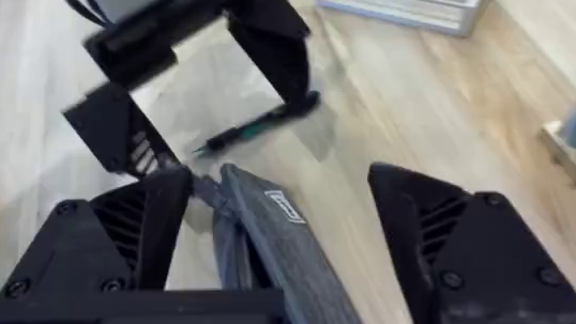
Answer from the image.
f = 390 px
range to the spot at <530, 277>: 0.109 m
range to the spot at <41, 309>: 0.101 m
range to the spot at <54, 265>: 0.115 m
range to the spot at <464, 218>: 0.131 m
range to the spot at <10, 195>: 0.436 m
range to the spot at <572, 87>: 0.366 m
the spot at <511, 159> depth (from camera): 0.346 m
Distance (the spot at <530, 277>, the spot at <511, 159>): 0.271 m
